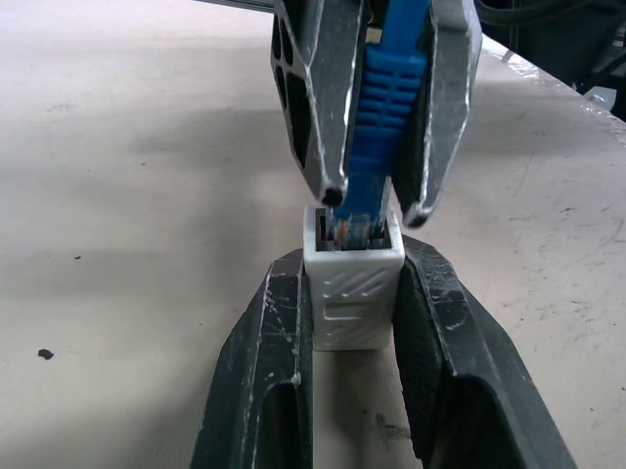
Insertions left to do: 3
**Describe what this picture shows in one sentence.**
A dark gripper holds a small white coupler over a pale, scuffed surface while a second gripper holds a blue plug at its open end.

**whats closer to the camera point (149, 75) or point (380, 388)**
point (380, 388)

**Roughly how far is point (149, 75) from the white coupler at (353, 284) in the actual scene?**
189 millimeters

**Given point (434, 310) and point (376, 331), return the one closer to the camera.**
point (434, 310)

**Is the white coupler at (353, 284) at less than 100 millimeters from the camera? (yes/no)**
yes

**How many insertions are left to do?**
3 insertions

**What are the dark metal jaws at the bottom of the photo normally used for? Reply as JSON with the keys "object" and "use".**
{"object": "gripper jaws", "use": "grasping and holding objects"}

